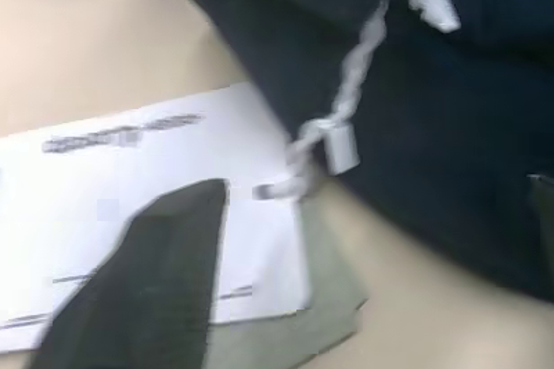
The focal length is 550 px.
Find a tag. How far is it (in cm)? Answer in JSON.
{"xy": [341, 151], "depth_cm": 12.3}
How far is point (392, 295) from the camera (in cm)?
11.6
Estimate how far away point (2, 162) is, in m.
0.146
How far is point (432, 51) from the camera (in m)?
0.122
